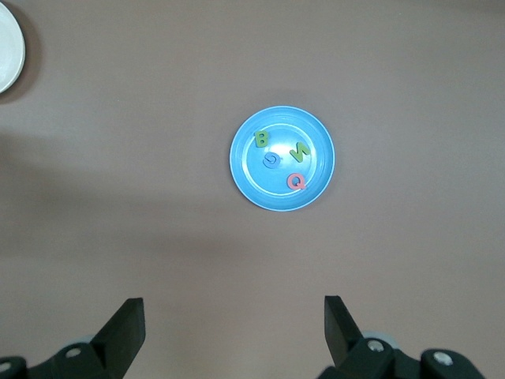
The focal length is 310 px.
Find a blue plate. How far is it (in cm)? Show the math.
Location: (282, 151)
Opposite edges: (245, 195), (319, 121)
Size in pixels = √((319 − 245)² + (195 − 121)²) = 105 px
Actual size ≈ 19.8 cm
Distance = focal length × actual size ÷ size in pixels = 310 × 19.8 ÷ 105 = 58.5 cm
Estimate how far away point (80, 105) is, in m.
0.59
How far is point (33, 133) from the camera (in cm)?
59.8
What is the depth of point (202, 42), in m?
0.58
